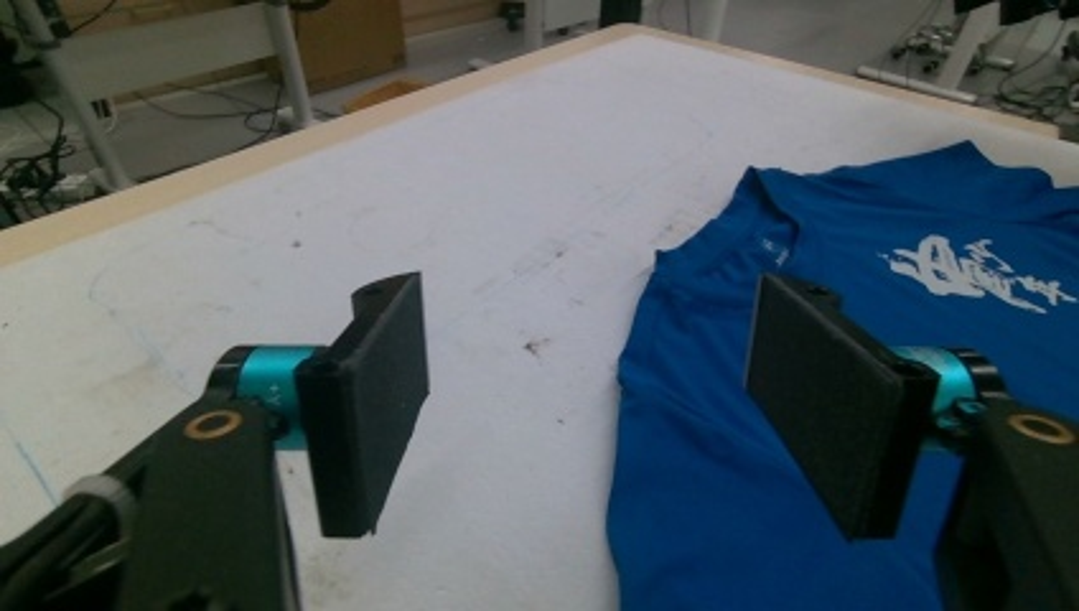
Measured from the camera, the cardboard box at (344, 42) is 2180 mm away.
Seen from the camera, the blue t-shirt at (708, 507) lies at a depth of 200 mm.
